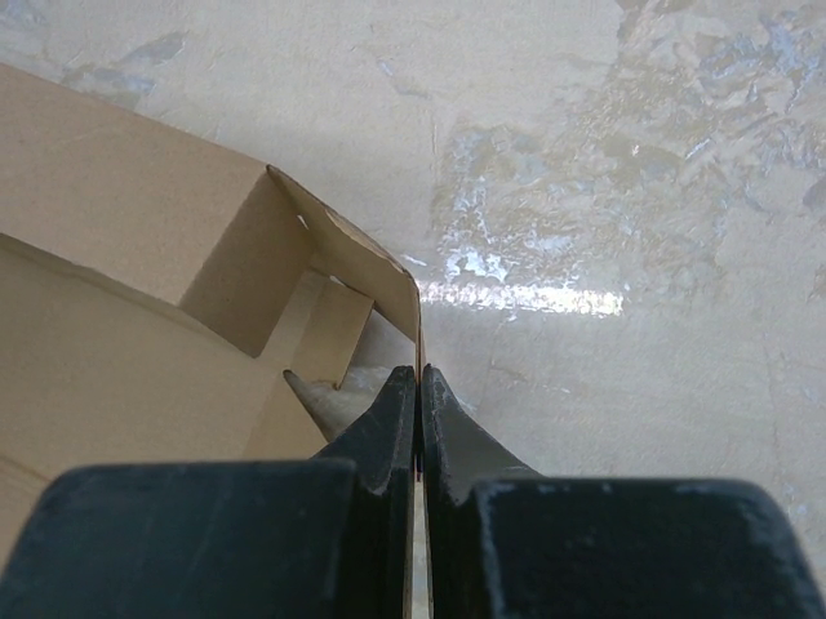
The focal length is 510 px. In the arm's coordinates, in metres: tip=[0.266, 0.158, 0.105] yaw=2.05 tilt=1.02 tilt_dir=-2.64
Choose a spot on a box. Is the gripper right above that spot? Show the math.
Box: pixel (173, 271)
Where the gripper would land: (428, 383)
Gap right in the picture ≈ -0.064 m
Gap up in the picture ≈ 0.028 m
Picture right, in the arm's axes = (cos(yaw), sin(yaw)) = (cos(2.05), sin(2.05)) = (-0.461, 0.887)
Picture up, in the arm's axes = (-sin(yaw), cos(yaw)) = (-0.887, -0.461)
Move = gap right × picture right + gap up × picture up = -0.064 × (-0.461, 0.887) + 0.028 × (-0.887, -0.461) = (0.005, -0.070) m
Target = tip + move = (0.266, 0.158) + (0.005, -0.070) = (0.271, 0.088) m
Length of the move = √(0.005² + (-0.070)²) = 0.070 m
Lined up (within 0.02 m)? 0.070 ≥ 0.02, so no
